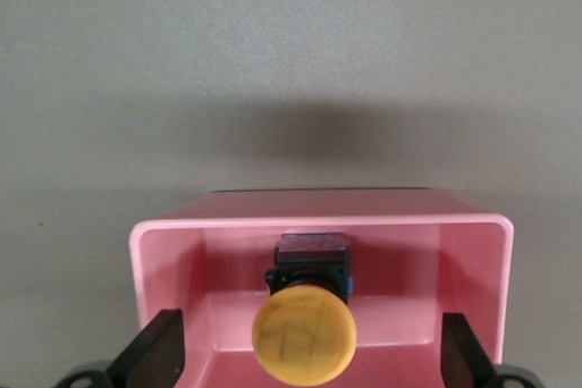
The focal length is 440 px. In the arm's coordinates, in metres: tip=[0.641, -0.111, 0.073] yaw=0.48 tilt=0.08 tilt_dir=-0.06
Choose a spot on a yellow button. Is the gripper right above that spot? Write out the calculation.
Yellow button: pixel (303, 329)
Spot straight below the gripper: (316, 323)
Gap right in the picture ≈ -0.004 m
Gap up in the picture ≈ 0.003 m
Picture right, in the arm's axes = (cos(yaw), sin(yaw)) = (cos(0.48), sin(0.48)) = (0.887, 0.462)
Picture up, in the arm's axes = (-sin(yaw), cos(yaw)) = (-0.462, 0.887)
Move = gap right · picture right + gap up · picture up = -0.004 · (0.887, 0.462) + 0.003 · (-0.462, 0.887) = (-0.005, 0.001) m
New position = tip + move = (0.641, -0.111) + (-0.005, 0.001) = (0.636, -0.110) m
Distance to move = √((-0.005)² + 0.001²) = 0.005 m
Lined up (within 0.02 m)? 0.005 < 0.02, so yes
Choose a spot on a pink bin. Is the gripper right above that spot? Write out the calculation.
Pink bin: pixel (431, 255)
Spot straight below the gripper: (316, 323)
Gap right in the picture ≈ 0.066 m
Gap up in the picture ≈ -0.006 m (measured in the arm's xy plane; from this camera angle, the point appears above the landing spot)
Picture right, in the arm's axes = (cos(yaw), sin(yaw)) = (cos(0.48), sin(0.48)) = (0.887, 0.462)
Picture up, in the arm's axes = (-sin(yaw), cos(yaw)) = (-0.462, 0.887)
Move = gap right · picture right + gap up · picture up = 0.066 · (0.887, 0.462) + (-0.006) · (-0.462, 0.887) = (0.061, 0.025) m
New position = tip + move = (0.641, -0.111) + (0.061, 0.025) = (0.702, -0.086) m
Distance to move = √(0.061² + 0.025²) = 0.066 m
Lined up (within 0.02 m)? 0.066 ≥ 0.02, so no
